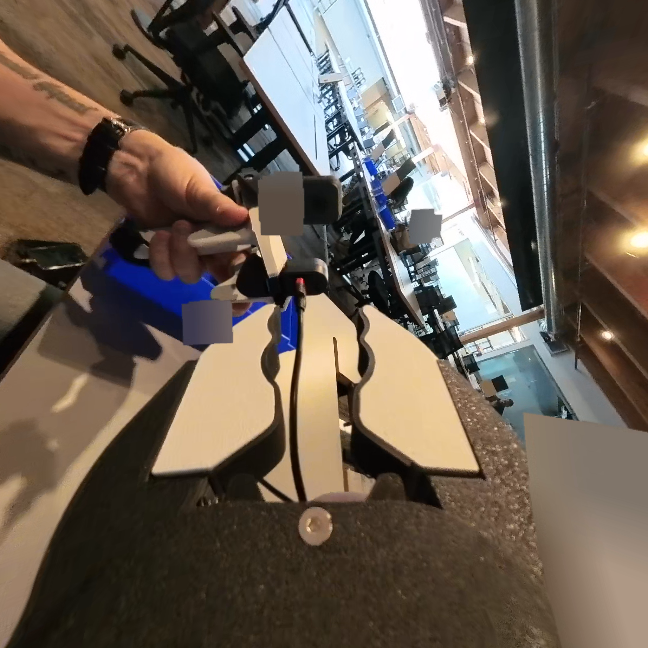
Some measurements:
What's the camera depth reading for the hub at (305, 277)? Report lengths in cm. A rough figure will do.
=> 18 cm.
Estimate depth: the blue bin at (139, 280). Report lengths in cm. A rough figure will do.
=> 37 cm.
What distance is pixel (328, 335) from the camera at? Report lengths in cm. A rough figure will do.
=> 85 cm.
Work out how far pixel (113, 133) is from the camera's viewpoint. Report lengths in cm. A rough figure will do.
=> 23 cm.
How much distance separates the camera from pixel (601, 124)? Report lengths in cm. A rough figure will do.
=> 319 cm.
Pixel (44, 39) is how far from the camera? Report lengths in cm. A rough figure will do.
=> 134 cm.
